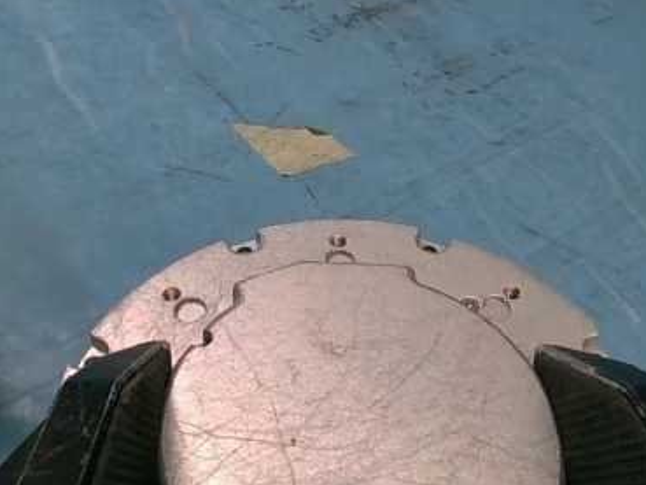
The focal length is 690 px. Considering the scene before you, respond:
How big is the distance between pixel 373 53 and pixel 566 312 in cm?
15.5

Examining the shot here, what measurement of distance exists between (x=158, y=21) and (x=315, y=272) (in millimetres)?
166

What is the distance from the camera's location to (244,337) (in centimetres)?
10.1

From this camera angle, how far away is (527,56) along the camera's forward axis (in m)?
0.257

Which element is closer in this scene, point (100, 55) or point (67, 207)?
point (67, 207)

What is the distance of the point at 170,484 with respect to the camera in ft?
0.273

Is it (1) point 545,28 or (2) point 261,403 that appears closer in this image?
(2) point 261,403

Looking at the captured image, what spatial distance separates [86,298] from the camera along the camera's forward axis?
160mm

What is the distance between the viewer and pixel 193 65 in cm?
22.9

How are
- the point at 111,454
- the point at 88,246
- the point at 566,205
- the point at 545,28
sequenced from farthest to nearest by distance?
the point at 545,28, the point at 566,205, the point at 88,246, the point at 111,454

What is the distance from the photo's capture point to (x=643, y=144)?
230 millimetres

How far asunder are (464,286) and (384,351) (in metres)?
0.024

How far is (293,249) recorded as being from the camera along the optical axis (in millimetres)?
121

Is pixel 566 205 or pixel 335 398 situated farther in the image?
pixel 566 205

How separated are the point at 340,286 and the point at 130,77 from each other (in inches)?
5.59

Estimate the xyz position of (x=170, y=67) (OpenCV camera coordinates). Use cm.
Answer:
(-4.9, -5.6, 22.7)

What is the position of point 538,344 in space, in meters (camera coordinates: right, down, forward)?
(0.033, 0.016, 0.108)

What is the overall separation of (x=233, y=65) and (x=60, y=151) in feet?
0.219

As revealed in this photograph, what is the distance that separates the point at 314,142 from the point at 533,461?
0.136 metres

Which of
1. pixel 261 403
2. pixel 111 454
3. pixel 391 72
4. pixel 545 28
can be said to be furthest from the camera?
pixel 545 28

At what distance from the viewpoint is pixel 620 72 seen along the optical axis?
0.258 m

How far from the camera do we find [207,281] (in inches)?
4.49

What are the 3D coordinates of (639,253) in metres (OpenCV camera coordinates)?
(0.085, 0.003, 0.194)
